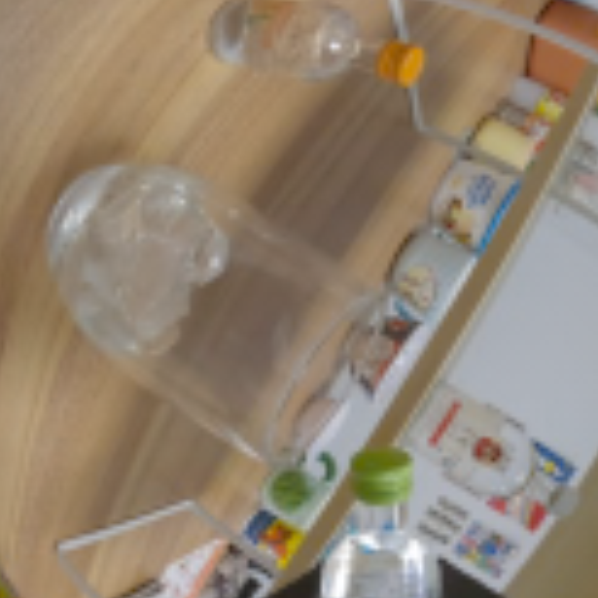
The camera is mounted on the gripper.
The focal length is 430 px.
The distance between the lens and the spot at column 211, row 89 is 20 centimetres.
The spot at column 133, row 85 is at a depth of 16 centimetres.
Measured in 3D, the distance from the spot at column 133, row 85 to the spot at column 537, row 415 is 202 centimetres.
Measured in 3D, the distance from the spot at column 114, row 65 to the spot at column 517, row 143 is 60 centimetres.
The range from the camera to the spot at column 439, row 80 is 39 centimetres.
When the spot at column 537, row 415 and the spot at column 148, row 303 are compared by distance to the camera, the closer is the spot at column 148, row 303.
